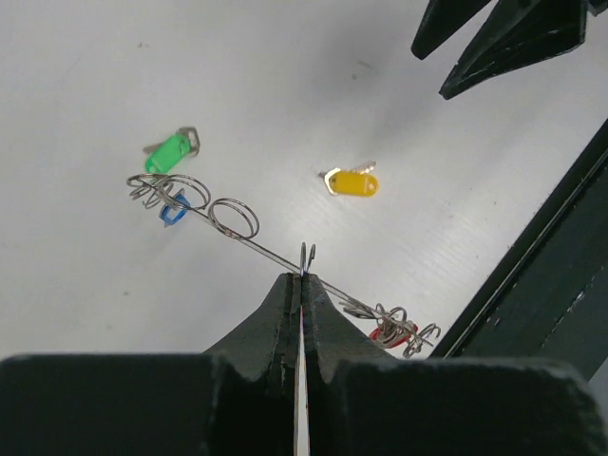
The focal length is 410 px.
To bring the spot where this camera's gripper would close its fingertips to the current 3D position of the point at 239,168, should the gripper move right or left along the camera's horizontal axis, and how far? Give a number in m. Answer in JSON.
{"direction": "left", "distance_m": 0.062}

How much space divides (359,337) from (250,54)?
0.37 metres

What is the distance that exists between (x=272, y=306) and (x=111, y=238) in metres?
0.34

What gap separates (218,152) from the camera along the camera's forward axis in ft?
1.31

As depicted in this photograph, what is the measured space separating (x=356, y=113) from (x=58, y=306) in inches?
13.46

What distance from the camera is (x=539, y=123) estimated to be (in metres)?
0.42

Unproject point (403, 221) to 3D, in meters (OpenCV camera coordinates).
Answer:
(0.099, -0.006, 0.411)

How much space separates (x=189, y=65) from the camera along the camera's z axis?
398 millimetres

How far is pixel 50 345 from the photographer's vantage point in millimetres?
389

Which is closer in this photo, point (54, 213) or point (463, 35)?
point (54, 213)

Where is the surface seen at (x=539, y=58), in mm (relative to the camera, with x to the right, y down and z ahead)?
(139, -100, 241)

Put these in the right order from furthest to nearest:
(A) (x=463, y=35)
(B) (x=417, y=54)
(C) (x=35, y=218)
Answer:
(A) (x=463, y=35), (C) (x=35, y=218), (B) (x=417, y=54)

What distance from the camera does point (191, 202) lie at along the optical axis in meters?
0.40

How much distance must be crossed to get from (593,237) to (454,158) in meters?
0.17

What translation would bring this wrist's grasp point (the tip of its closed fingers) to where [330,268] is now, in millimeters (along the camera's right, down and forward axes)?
(26, 20, 257)

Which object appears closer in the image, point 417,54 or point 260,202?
point 417,54

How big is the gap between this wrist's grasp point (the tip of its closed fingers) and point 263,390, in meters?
0.10

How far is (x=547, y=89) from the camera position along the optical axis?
42.0cm

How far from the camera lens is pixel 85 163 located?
1.283 ft

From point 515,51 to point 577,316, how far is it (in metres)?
0.31

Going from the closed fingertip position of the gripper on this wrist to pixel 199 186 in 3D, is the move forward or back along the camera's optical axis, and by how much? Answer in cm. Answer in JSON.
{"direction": "forward", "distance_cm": 24.9}

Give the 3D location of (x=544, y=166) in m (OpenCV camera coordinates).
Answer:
(0.247, -0.063, 0.419)

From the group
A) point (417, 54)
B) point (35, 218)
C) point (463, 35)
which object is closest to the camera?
point (417, 54)

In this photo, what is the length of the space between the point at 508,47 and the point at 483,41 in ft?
0.07

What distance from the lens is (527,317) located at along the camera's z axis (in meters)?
0.42

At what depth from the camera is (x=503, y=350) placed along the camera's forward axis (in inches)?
16.40
